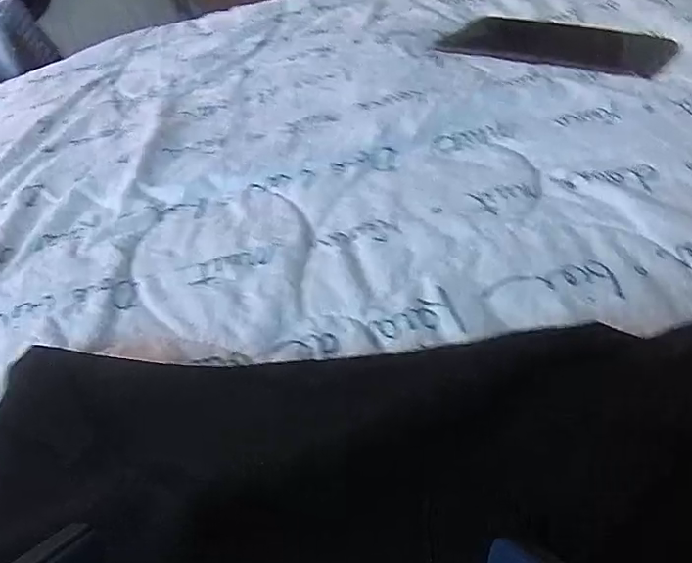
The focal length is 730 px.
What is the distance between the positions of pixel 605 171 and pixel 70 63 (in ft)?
1.774

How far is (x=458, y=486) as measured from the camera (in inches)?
6.73

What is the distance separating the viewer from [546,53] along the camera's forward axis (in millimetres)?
445

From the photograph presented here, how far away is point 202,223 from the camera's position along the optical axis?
13.60 inches

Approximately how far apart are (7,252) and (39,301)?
0.216ft

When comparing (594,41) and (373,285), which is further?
(594,41)

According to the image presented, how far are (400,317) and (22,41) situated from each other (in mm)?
1038

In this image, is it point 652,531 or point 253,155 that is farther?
point 253,155

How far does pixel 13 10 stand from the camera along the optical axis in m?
1.062

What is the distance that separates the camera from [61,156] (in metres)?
0.458

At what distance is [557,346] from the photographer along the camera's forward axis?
19.4 centimetres

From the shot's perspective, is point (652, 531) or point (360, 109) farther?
point (360, 109)

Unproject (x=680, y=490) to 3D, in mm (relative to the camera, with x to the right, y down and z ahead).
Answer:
(80, 47, 155)

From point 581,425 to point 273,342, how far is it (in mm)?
126

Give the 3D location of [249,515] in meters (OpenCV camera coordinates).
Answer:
(-0.024, 0.057, 0.172)

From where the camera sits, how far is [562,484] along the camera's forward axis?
16.4cm

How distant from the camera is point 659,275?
0.253 meters
